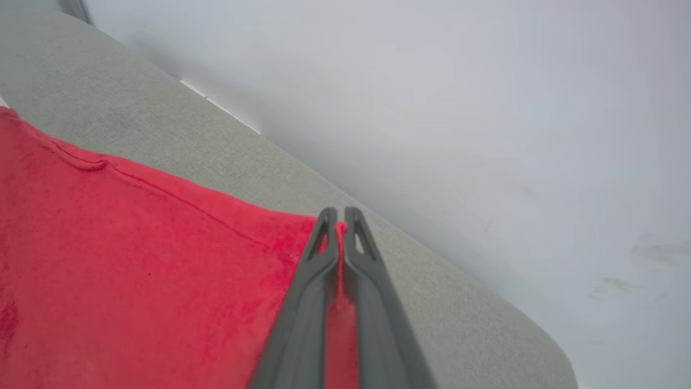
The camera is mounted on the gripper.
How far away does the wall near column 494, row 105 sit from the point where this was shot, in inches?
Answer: 15.6
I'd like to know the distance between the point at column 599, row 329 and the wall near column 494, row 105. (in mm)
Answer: 470
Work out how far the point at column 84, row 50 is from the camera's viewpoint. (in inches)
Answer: 18.1
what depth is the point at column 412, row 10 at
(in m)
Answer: 0.378
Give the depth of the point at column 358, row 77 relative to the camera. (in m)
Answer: 0.471
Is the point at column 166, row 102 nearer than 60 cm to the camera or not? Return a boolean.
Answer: True
